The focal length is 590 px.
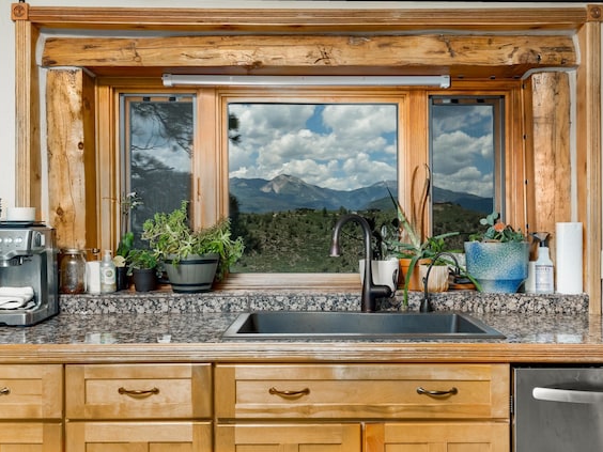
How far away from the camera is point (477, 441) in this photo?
1.79 meters

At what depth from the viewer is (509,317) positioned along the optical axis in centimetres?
229

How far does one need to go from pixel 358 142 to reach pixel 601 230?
109 cm

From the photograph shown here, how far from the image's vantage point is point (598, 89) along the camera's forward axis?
2370 mm

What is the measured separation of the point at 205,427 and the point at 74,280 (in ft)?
3.26

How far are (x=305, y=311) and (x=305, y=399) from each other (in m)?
0.63

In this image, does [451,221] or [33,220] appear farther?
[451,221]

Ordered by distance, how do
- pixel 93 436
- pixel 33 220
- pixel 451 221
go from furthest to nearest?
pixel 451 221 > pixel 33 220 > pixel 93 436

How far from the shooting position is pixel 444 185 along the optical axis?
2.69 metres

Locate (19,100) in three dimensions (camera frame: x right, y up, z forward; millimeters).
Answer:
(-1137, 505, 2385)

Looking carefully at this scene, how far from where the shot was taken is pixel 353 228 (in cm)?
271

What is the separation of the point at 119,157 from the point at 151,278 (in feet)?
1.93

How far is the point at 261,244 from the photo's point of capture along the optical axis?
8.86ft

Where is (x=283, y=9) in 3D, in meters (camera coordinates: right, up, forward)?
(-0.07, 0.88, 2.38)

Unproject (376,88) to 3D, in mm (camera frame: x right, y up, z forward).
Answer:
(341, 623, 2655)

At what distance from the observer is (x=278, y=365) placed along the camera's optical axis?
1.82 m

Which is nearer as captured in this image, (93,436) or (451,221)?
(93,436)

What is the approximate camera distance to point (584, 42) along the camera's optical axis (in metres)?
2.39

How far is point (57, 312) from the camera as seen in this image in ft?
7.85

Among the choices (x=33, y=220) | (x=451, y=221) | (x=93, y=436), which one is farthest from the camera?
(x=451, y=221)

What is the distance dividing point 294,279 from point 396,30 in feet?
3.82

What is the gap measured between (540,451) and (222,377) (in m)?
0.99
